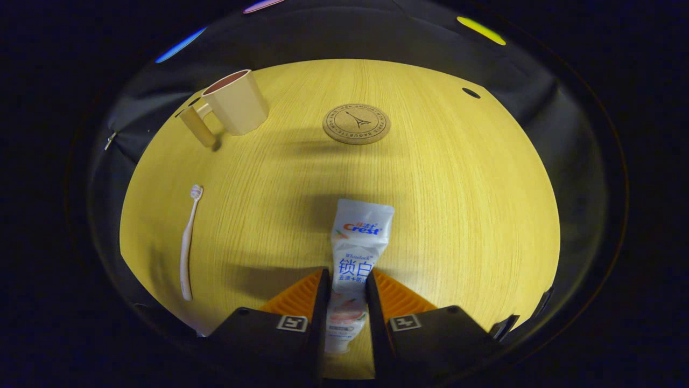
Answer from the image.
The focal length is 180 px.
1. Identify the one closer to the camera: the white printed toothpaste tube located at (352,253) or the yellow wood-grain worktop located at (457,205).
The white printed toothpaste tube is closer to the camera.
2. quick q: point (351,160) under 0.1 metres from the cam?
No
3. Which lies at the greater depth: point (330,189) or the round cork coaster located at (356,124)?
My answer is the round cork coaster located at (356,124).
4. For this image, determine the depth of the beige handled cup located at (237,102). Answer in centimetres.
Around 16.6 centimetres.
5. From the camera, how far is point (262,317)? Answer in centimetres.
The depth is 6.0 centimetres.
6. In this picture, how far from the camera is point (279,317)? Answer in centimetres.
Point (279,317) sits about 6.3 centimetres away.
